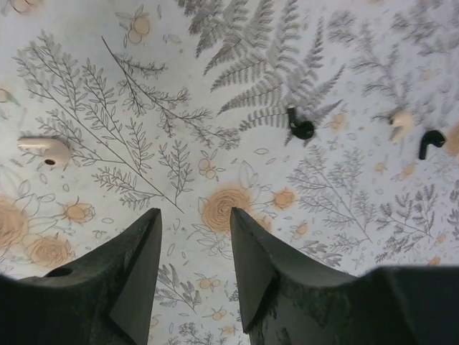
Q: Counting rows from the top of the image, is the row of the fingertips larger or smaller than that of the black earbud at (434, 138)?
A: Larger
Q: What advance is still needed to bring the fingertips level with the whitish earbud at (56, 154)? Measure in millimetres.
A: 56 millimetres
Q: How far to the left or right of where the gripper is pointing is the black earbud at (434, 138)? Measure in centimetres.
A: Right 23.2 centimetres
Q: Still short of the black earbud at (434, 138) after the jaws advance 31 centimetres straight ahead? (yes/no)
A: No
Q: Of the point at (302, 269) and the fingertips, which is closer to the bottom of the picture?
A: The point at (302, 269)
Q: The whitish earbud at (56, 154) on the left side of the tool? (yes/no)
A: Yes
